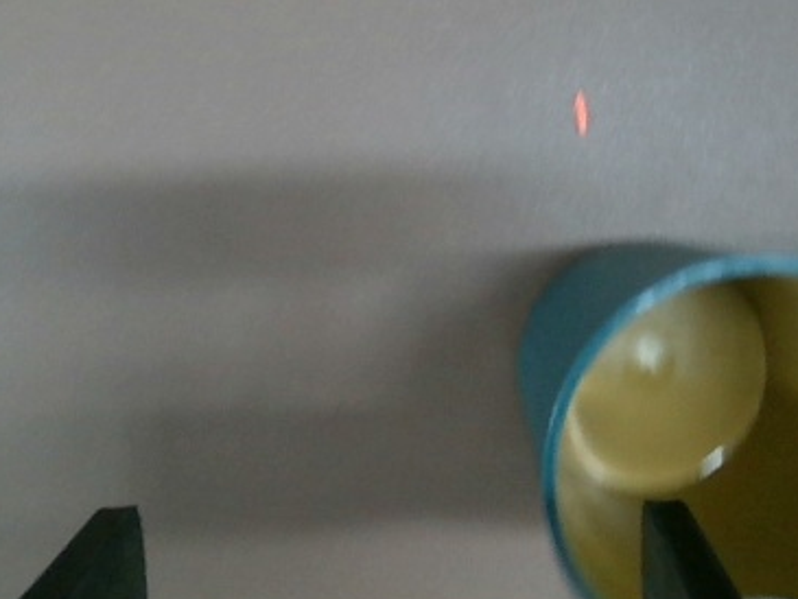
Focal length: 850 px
the cup left-right offset from the gripper axis = right: 10.4 centimetres
forward fingertip travel left to the cup = 8.3 centimetres
